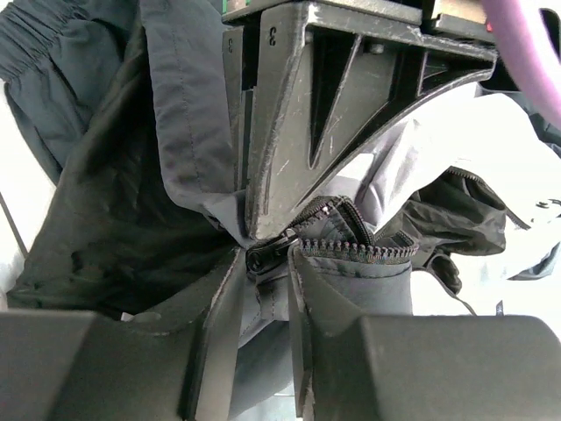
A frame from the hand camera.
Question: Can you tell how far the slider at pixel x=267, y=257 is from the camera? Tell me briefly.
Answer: From the lens, the slider at pixel x=267, y=257 is about 151 millimeters away.

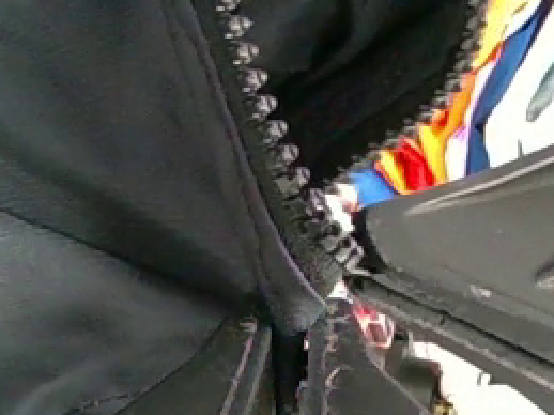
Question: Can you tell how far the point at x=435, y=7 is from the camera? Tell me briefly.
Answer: From the lens, the point at x=435, y=7 is about 142 millimeters away.

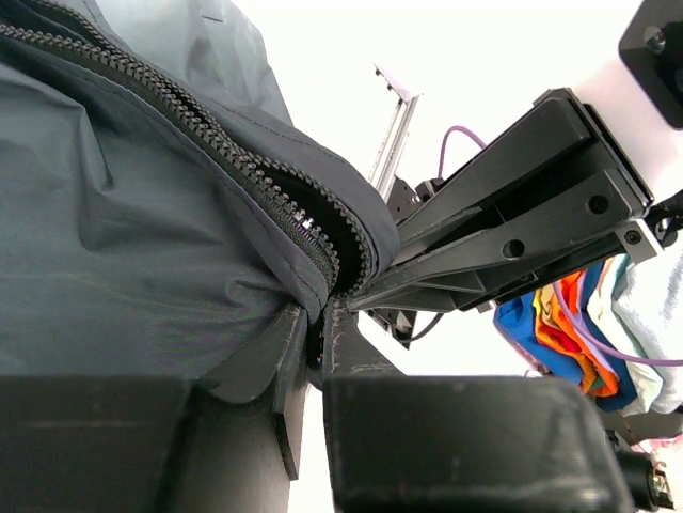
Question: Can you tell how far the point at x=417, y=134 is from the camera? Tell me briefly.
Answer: From the lens, the point at x=417, y=134 is about 651 millimeters away.

